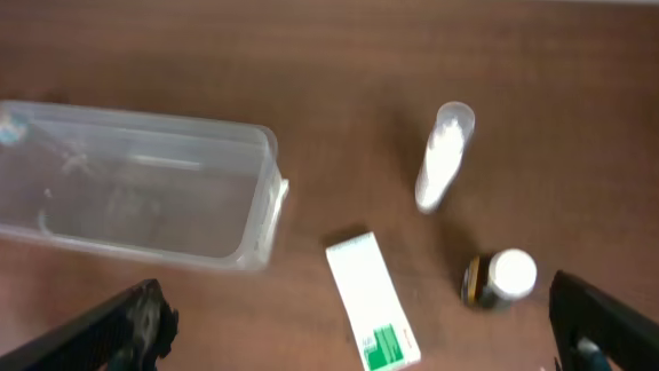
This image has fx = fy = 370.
* **finger-to-white cap at pixel column 511, row 269 gap:** 22.1 cm
